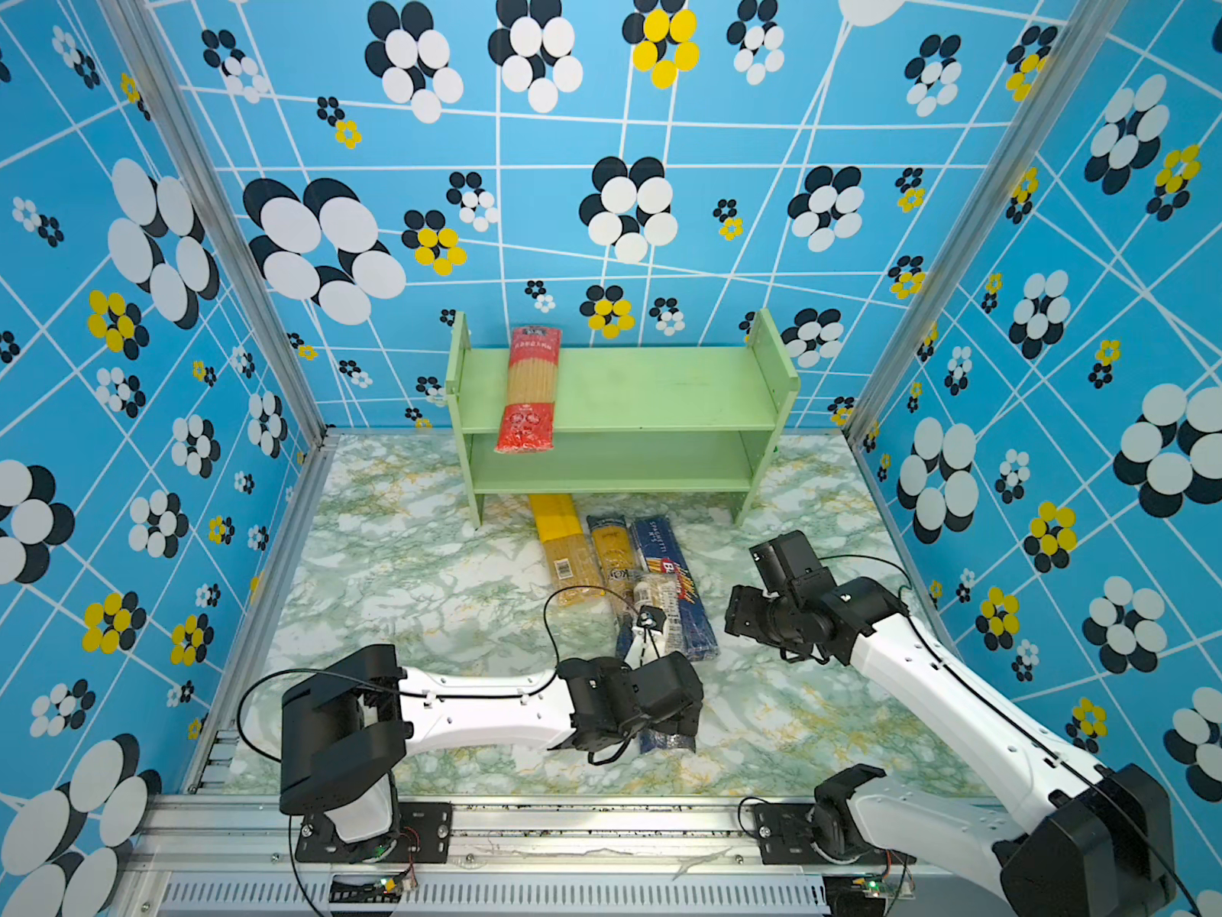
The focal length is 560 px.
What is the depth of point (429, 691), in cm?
46.7
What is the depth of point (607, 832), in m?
0.765
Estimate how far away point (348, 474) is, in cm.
115.6
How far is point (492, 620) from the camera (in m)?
0.955
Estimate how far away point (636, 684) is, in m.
0.595
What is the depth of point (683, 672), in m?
0.600
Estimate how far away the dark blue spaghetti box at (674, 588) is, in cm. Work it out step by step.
Endpoints: (639, 516), (710, 660)
Actual span ≈ 28.0 cm
Apparent span = sqrt((710 - 639)^2 + (660 - 516)^2) = 161 px
Distance = focal length * actual span / apparent span = 560 * 28.0 / 161 = 97.4 cm
